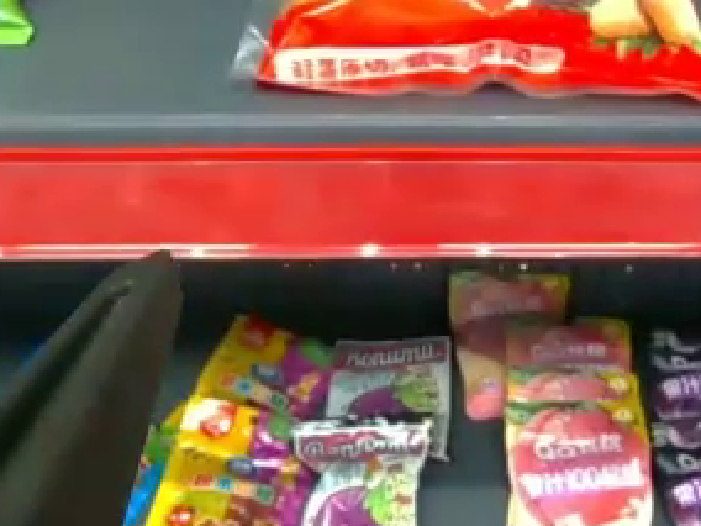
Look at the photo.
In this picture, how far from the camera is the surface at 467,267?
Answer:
About 0.738m
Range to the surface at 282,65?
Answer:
About 0.312m
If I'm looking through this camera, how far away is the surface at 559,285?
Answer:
About 0.741m
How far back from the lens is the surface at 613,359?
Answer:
About 0.695m
